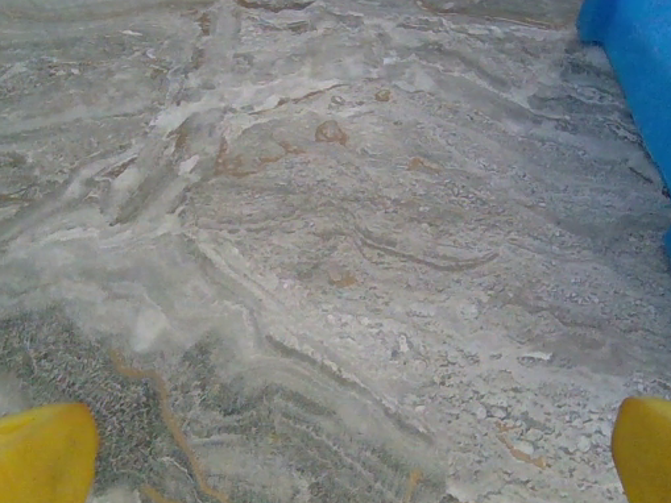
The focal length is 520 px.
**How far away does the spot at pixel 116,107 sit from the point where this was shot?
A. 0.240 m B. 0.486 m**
A

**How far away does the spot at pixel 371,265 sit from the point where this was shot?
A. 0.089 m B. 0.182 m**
B

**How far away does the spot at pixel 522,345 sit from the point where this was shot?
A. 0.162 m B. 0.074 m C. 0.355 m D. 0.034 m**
A

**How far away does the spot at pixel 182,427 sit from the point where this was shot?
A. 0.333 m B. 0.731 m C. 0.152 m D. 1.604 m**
C

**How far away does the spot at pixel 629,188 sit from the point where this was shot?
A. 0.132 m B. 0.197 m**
B

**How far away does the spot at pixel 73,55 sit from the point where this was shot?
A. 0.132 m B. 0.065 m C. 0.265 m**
C

